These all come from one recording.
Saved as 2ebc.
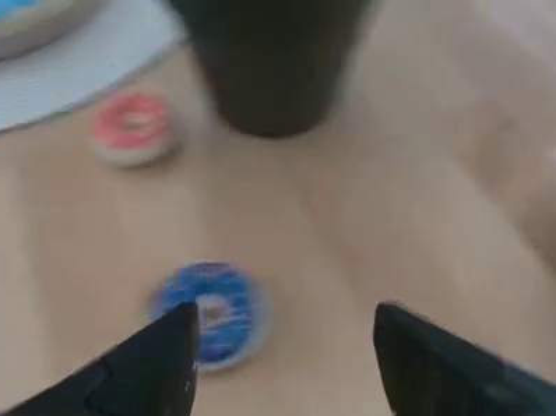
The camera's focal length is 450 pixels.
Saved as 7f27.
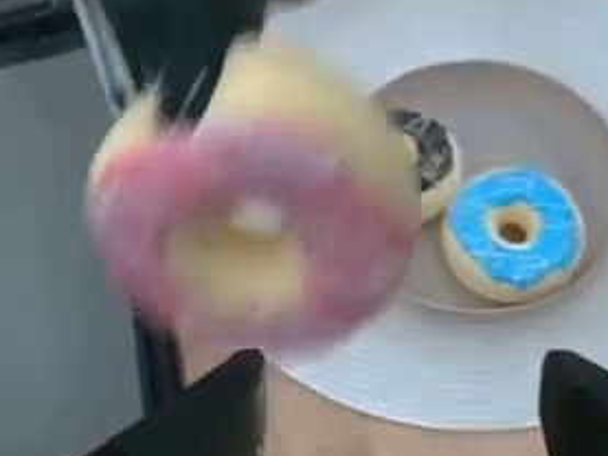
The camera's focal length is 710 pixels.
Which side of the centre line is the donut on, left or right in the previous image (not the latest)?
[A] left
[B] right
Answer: [A] left
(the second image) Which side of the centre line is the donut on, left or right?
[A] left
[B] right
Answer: [B] right
